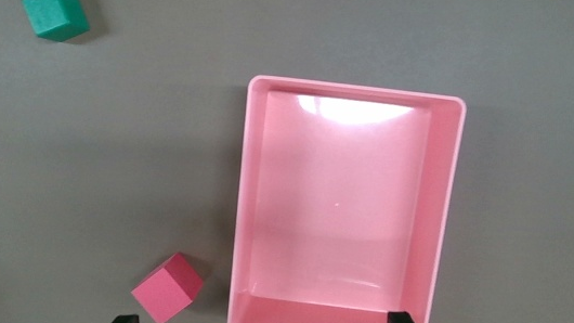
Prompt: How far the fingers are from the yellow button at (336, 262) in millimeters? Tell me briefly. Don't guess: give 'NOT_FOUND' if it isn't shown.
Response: NOT_FOUND

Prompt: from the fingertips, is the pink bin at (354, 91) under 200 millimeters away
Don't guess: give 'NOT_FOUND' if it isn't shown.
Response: No

